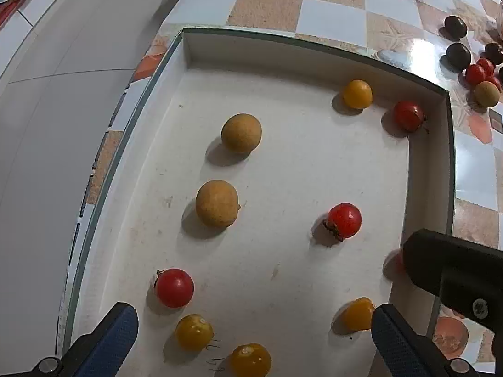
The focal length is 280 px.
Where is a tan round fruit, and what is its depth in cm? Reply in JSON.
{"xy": [217, 201], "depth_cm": 15.8}
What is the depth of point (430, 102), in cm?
17.4
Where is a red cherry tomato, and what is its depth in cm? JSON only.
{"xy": [173, 286], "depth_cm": 15.5}
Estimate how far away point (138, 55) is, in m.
0.896
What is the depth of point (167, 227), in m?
0.183
